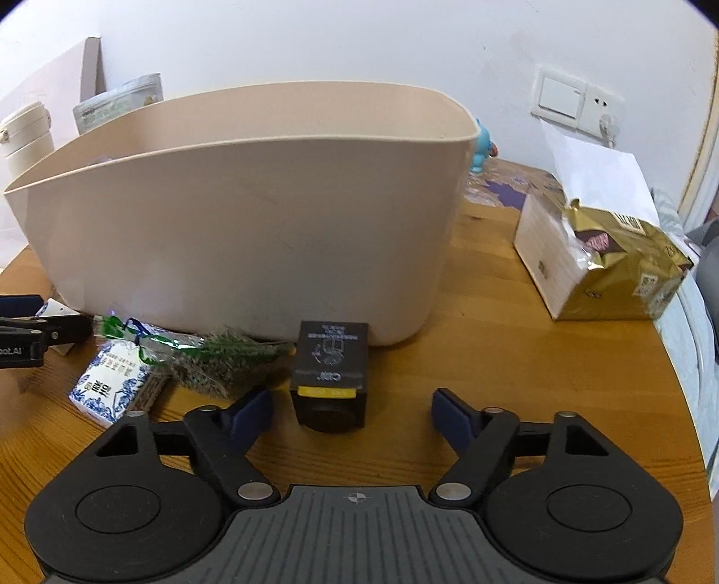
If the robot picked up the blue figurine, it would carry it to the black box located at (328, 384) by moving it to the left in the frame.
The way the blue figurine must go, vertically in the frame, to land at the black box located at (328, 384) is down.
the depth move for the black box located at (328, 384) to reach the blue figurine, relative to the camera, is farther
